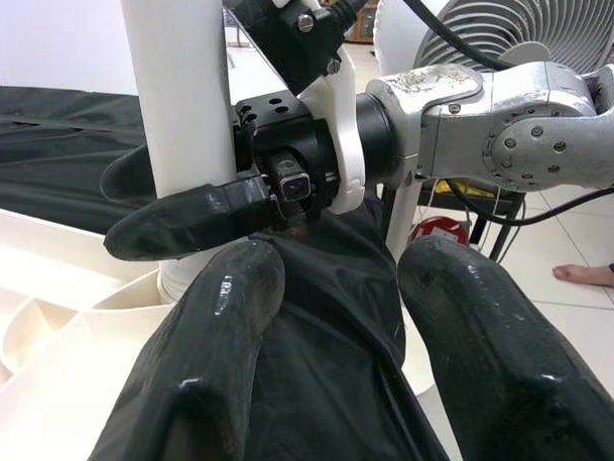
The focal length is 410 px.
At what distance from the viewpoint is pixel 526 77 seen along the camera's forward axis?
0.645 ft

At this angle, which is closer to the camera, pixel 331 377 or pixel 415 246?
pixel 415 246

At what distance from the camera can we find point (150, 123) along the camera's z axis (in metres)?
0.171

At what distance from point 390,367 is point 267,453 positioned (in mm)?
80

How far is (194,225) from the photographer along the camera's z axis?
0.548 ft

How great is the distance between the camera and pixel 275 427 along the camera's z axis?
0.565ft

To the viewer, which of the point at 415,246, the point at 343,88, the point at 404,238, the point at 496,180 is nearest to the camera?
the point at 415,246

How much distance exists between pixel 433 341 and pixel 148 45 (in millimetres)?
148

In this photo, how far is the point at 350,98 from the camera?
176mm

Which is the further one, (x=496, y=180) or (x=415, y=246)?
(x=496, y=180)

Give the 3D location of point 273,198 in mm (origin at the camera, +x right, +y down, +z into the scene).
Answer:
(-15, -14, 179)

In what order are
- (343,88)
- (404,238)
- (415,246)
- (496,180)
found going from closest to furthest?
(415,246), (343,88), (496,180), (404,238)

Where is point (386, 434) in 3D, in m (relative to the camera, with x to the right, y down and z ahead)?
(0.037, 0.095, 0.186)

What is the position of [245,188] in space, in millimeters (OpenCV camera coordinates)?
(-27, -19, 175)

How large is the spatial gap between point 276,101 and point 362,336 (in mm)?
134

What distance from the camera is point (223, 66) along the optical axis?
0.166m

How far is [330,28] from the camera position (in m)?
0.152

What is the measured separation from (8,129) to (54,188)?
0.146 metres

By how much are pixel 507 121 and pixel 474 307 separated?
0.527ft

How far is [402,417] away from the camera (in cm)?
19.7

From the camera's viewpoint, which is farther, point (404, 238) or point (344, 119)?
point (404, 238)

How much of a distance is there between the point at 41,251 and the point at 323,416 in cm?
20.4

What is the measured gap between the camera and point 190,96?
0.533 ft
